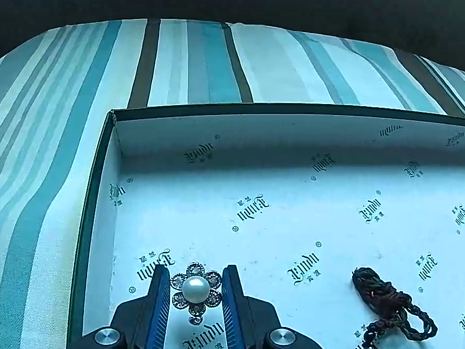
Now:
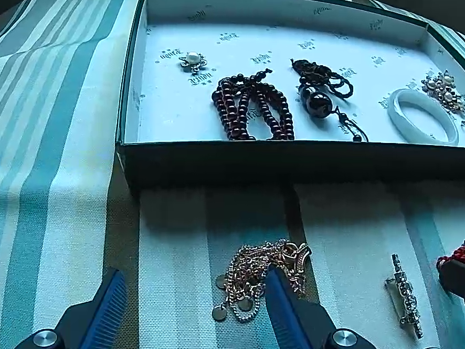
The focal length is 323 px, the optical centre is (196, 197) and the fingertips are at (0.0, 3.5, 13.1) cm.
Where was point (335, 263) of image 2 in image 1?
out of view
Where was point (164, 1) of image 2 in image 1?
[145, 132]
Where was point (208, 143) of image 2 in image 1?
out of view
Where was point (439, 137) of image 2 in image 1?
out of view
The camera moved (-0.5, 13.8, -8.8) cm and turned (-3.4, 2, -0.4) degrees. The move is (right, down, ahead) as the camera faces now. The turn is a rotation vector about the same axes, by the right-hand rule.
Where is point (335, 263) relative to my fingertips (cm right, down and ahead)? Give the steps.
Same point in image 1: out of view, so can't triangulate
Depth ≈ 14.9 cm
Right of the camera ≈ 6.9 cm
Down from the camera ≈ 3.3 cm
From the fingertips = (right, down, depth) − fingertips = (6.9, 3.3, 14.9) − (0.0, 3.5, 13.1) = (6.9, -0.2, 1.8) cm
Between the fingers? no
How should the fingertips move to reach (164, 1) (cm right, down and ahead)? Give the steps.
Same point in image 1: (145, 132)
Lens distortion: too large to triangulate
Depth ≈ 26.5 cm
Right of the camera ≈ -3.1 cm
Down from the camera ≈ -18.6 cm
From the fingertips = (right, down, depth) − fingertips = (-3.1, -18.6, 26.5) − (0.0, 3.5, 13.1) = (-3.1, -22.1, 13.4) cm
Between the fingers? no
